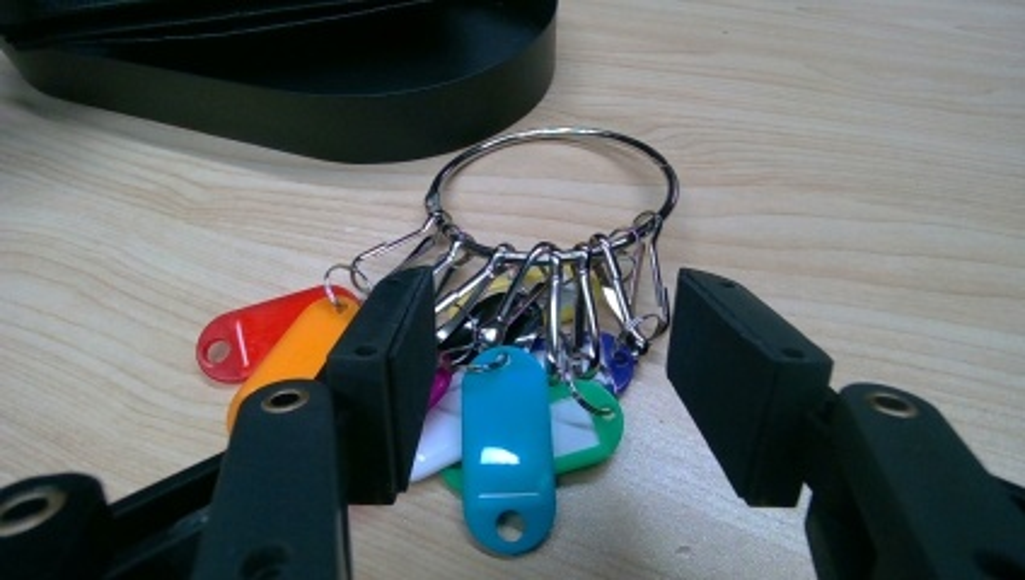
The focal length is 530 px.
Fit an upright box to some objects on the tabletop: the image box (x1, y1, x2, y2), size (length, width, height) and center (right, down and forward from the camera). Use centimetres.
1. blue plastic key tag: [462, 346, 556, 556]; [4.3, 2.1, 1.8]; [-0.1, 3.8, 12.6] cm

